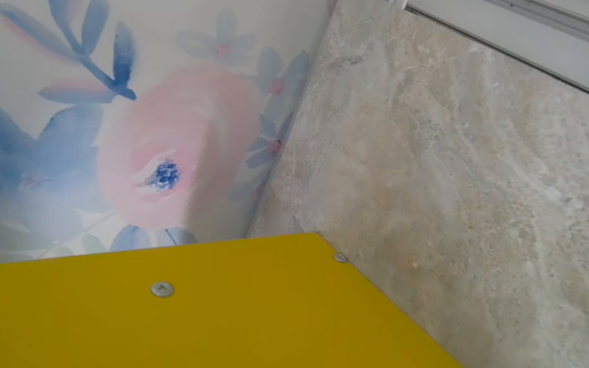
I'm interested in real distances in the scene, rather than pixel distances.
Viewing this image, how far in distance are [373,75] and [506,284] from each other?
6.14 inches

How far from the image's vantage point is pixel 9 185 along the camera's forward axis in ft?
0.98

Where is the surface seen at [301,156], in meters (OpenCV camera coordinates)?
(0.007, -0.022, 0.351)

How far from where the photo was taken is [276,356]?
0.681 feet

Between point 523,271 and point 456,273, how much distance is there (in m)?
0.04

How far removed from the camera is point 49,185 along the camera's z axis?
1.023ft

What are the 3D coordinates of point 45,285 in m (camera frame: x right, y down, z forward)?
(-0.114, 0.043, 0.208)

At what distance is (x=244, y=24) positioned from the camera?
1.042ft

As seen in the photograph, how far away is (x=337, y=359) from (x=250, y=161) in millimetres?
214

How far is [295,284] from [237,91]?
161mm

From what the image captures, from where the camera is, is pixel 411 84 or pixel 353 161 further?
pixel 353 161

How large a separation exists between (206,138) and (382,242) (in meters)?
0.17

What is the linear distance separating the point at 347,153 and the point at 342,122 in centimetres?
2.4

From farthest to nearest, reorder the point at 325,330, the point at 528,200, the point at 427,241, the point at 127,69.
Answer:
1. the point at 127,69
2. the point at 427,241
3. the point at 325,330
4. the point at 528,200

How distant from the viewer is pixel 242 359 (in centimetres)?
20.1

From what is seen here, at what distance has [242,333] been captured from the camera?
0.21m

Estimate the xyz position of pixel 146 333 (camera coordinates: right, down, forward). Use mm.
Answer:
(-66, 63, 200)

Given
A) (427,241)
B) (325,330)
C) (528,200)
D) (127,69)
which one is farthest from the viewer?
(127,69)

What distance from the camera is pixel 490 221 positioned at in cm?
22.7

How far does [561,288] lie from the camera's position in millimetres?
199

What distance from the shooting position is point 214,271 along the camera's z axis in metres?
0.25

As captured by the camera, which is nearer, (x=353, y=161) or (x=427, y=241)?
(x=427, y=241)

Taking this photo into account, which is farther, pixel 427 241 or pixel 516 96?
pixel 427 241
